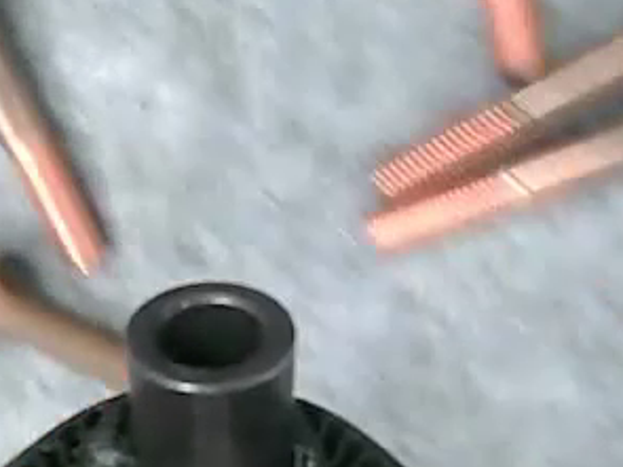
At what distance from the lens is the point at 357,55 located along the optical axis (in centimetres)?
18.0

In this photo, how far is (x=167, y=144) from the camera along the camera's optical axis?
0.607 feet

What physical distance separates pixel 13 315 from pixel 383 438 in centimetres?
8.5

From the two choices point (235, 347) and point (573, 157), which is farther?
point (573, 157)

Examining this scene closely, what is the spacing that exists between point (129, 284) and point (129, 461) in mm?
86

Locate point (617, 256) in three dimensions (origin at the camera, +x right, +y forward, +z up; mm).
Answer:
(61, 197, -5)

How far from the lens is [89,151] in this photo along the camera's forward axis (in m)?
0.185

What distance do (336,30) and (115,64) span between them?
41 millimetres

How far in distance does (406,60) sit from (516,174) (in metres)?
0.029

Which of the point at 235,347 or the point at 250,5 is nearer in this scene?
the point at 235,347

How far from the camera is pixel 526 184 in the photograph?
7.08 inches

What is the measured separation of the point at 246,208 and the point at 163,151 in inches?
0.77

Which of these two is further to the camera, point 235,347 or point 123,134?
point 123,134

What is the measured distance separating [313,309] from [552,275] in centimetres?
4.9

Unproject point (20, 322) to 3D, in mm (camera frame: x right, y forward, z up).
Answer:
(-58, 188, -18)

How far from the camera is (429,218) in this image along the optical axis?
18.4 centimetres

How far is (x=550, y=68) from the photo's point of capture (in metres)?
0.178

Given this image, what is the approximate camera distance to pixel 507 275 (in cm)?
19.8

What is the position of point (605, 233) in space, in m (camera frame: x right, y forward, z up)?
(0.058, 0.195, 0.000)

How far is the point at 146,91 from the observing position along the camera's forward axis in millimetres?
181

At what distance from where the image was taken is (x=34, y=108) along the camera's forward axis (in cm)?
17.8
